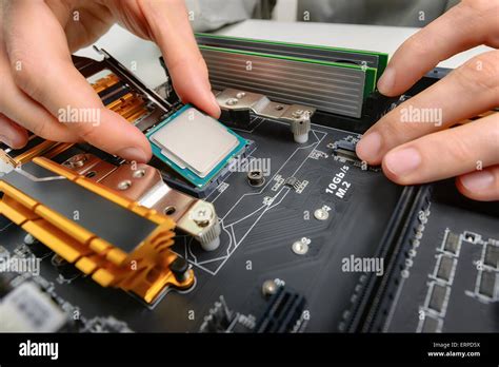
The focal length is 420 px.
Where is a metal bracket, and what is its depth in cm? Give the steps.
Location: (153, 196)
Edges: (73, 156), (220, 232)
Span in pixels = sqrt((220 - 73)^2 + (232 - 156)^2) = 165 px
Real span: about 6.0 cm
Distance from the camera = focal length * real span / span in pixels = 420 * 6.0 / 165 = 15.3 cm
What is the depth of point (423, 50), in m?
0.17
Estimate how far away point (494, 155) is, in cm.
14.5
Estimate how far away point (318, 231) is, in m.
0.15
